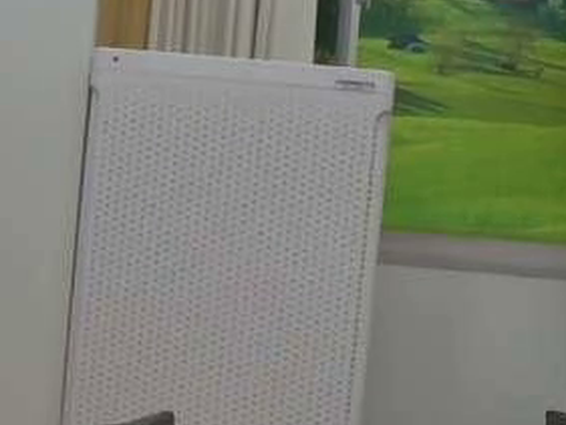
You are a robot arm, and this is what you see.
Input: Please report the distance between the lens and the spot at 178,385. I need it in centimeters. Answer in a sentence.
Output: Looking through the camera, the spot at 178,385 is about 145.8 centimeters away.
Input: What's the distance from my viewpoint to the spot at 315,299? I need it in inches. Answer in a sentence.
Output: In camera coordinates, the spot at 315,299 has a depth of 56.0 inches.
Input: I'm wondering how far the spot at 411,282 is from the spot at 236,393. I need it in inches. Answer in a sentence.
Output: The segment joining the spot at 236,393 and the spot at 411,282 has a length of 25.7 inches.
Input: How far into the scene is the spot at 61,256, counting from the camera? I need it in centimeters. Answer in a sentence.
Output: Relative to the camera, the spot at 61,256 sits at a depth of 151.7 centimeters.
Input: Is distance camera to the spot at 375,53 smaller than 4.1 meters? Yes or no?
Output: Yes.
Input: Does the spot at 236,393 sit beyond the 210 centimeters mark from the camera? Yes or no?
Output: No.
